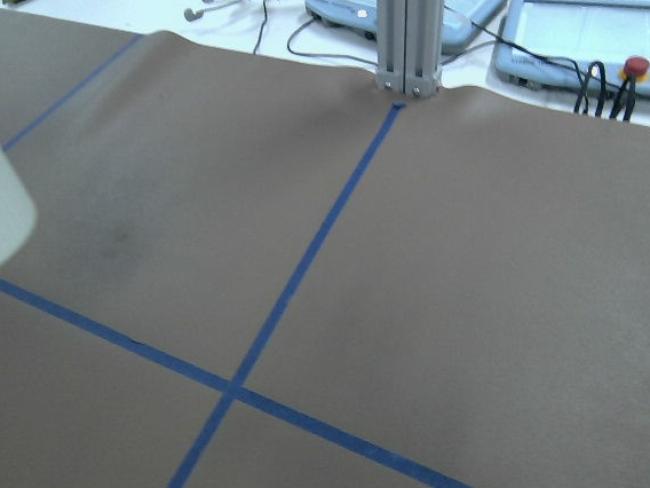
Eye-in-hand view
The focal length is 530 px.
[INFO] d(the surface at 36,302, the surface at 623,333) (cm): 47.1
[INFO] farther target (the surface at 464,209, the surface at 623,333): surface at 464,209
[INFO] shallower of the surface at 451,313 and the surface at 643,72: surface at 451,313
